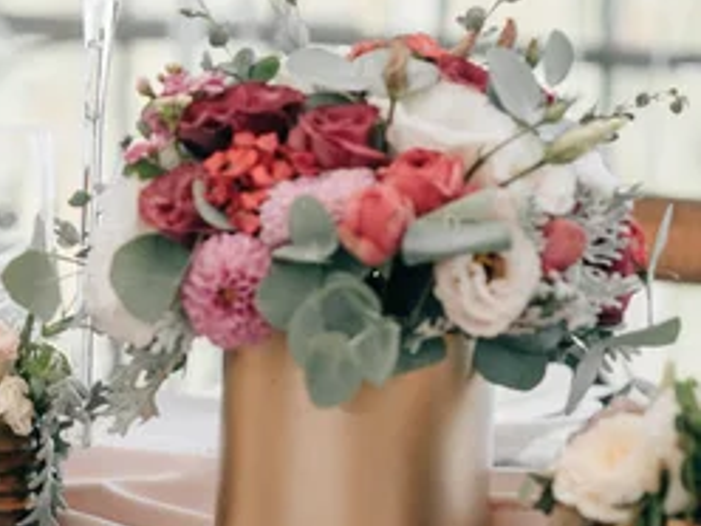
Along whichever side is longest, how long is the small flower bouquet at (366, 213)? Report lengths in meters. 0.34 m.
If I'm looking through this camera, how far away is the gold cylindrical vase at (354, 476)? Report lengths in meters. 2.19 m.
